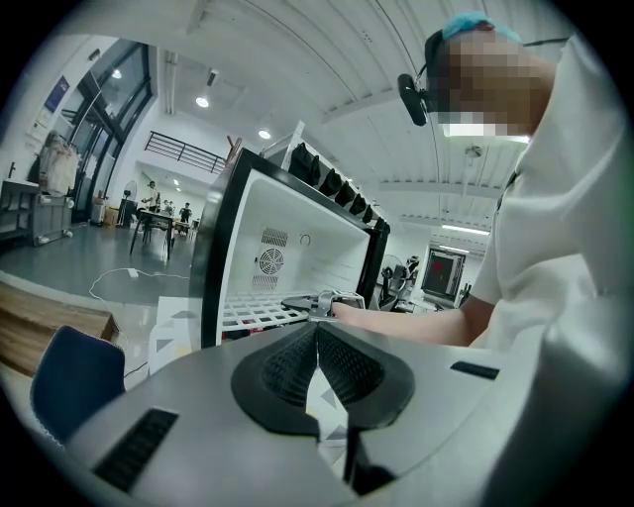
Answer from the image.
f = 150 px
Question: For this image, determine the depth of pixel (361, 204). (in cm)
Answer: The depth is 152.9 centimeters.

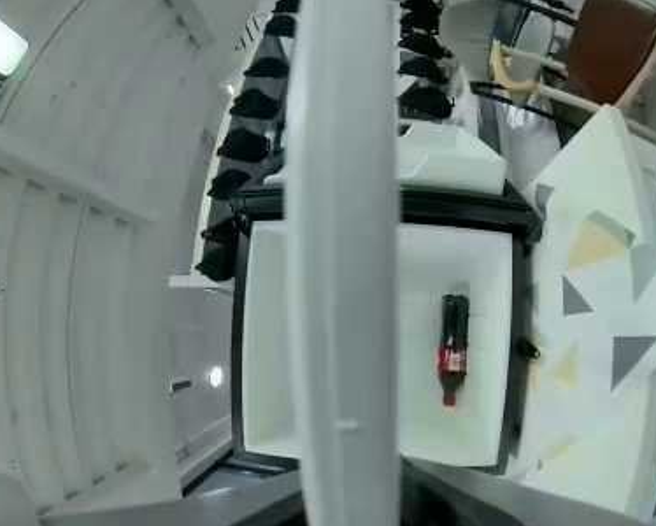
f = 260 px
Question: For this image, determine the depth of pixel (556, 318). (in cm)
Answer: The depth is 26.9 centimeters.

